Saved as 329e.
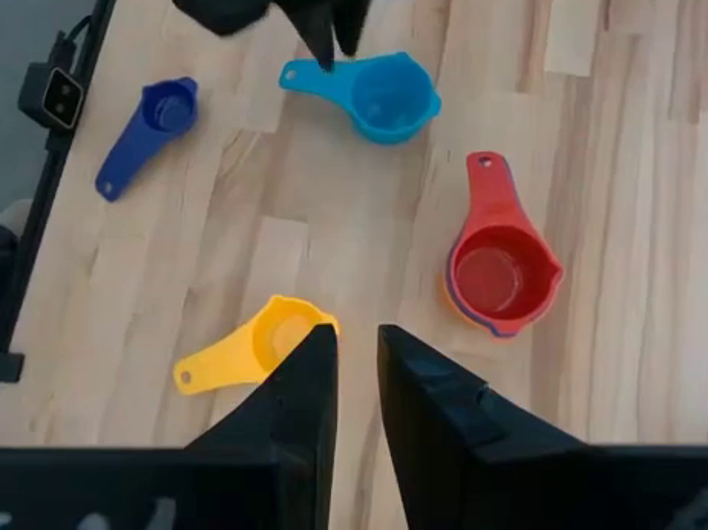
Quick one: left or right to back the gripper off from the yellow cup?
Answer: right
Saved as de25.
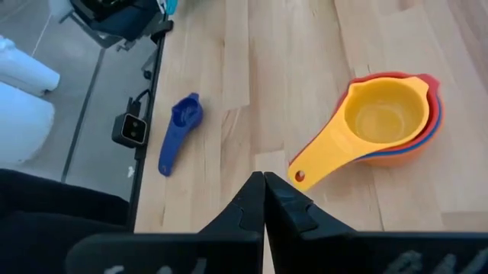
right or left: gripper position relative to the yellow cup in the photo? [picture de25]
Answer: left
